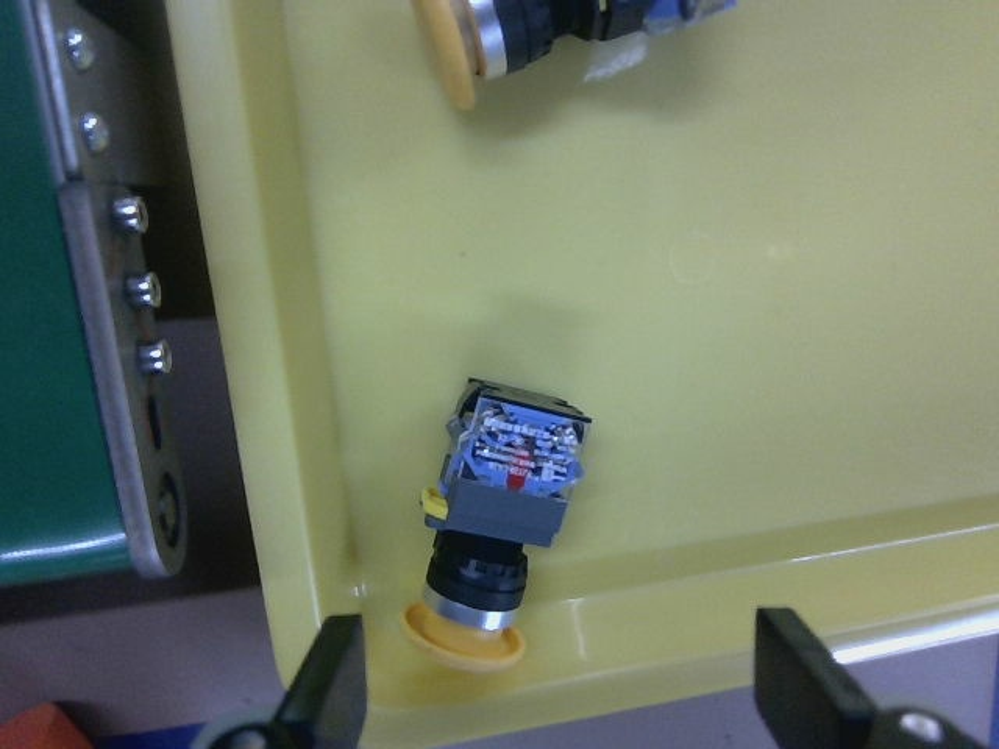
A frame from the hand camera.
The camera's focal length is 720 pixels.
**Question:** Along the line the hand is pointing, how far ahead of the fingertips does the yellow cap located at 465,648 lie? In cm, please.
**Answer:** roughly 6.2 centimeters

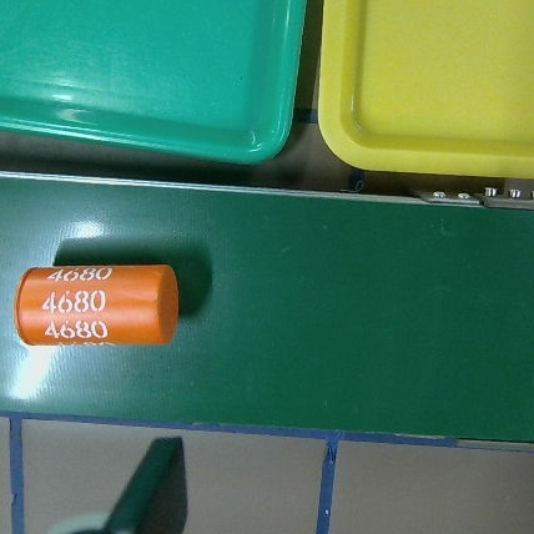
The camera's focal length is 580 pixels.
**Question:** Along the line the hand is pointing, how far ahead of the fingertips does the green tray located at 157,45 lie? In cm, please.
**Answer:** roughly 24.6 centimeters

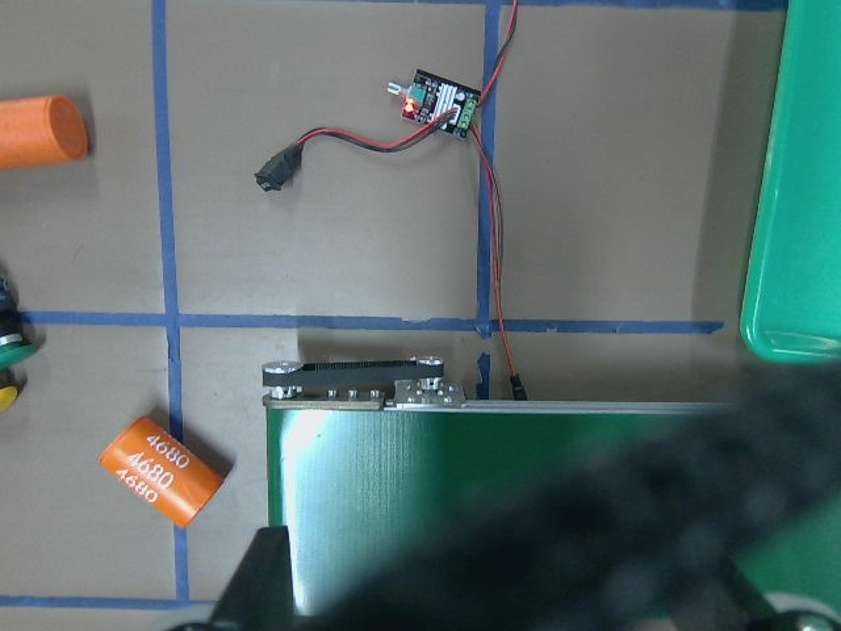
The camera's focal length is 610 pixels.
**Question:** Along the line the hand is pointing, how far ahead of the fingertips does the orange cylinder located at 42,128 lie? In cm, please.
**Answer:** roughly 28.2 centimeters

